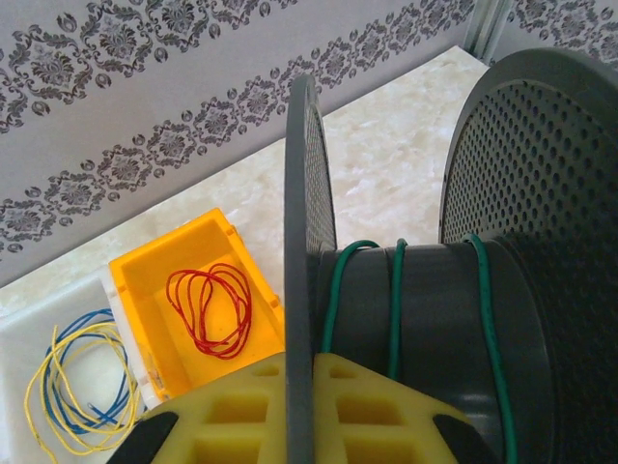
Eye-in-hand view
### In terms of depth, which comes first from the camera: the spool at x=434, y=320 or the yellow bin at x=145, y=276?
the spool

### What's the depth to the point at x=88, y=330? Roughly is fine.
about 15 inches

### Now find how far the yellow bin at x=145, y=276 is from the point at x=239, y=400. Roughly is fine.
about 14 inches

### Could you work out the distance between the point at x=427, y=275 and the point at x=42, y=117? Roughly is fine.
about 15 inches

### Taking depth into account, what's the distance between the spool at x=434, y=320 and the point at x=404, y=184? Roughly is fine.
about 15 inches

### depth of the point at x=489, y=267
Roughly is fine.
about 5 inches

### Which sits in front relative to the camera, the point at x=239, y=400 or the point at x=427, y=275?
the point at x=239, y=400

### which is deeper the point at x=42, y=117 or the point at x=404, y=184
the point at x=404, y=184

